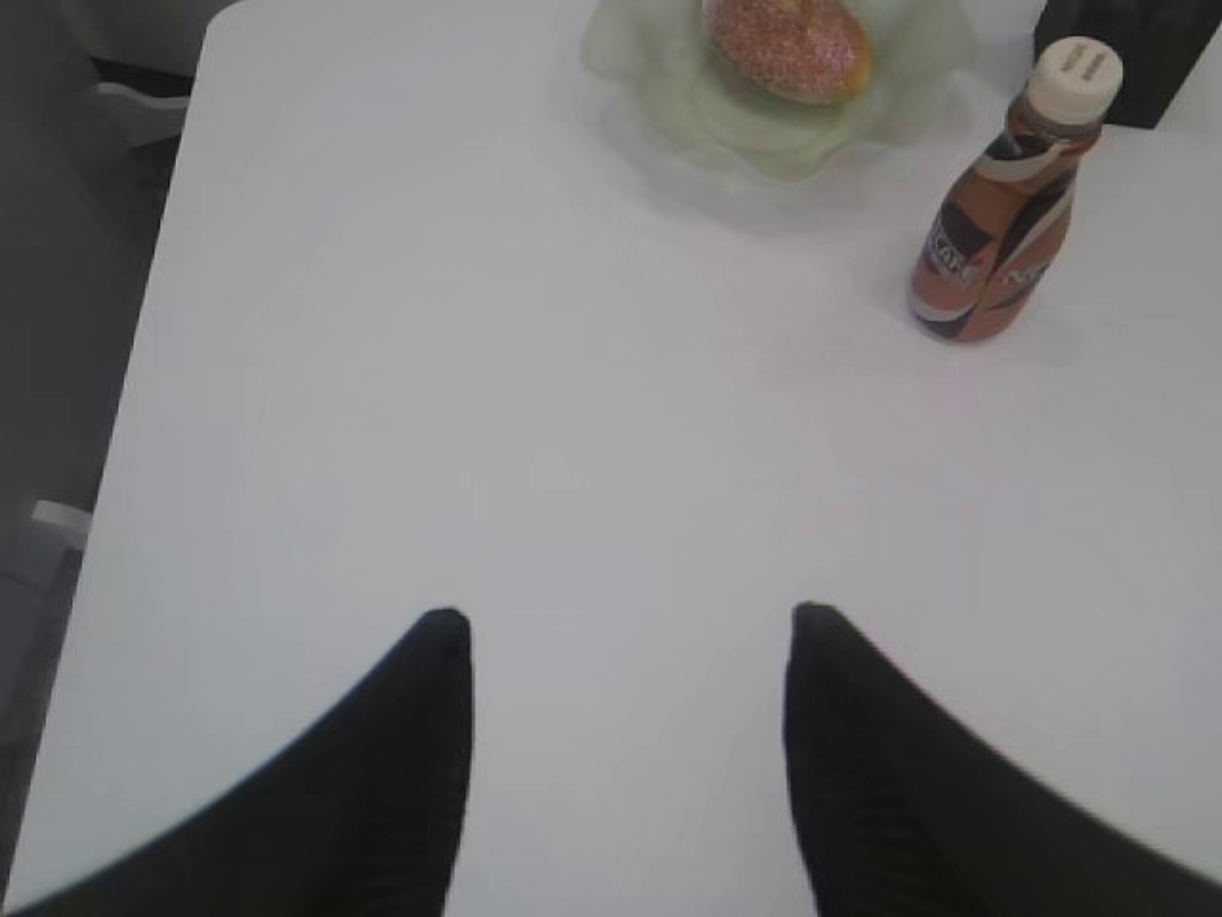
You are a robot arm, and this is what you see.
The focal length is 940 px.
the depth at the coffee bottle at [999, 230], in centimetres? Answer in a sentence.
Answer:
The estimated depth of the coffee bottle at [999, 230] from the camera is 42.0 cm.
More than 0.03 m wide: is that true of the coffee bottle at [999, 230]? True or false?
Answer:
true
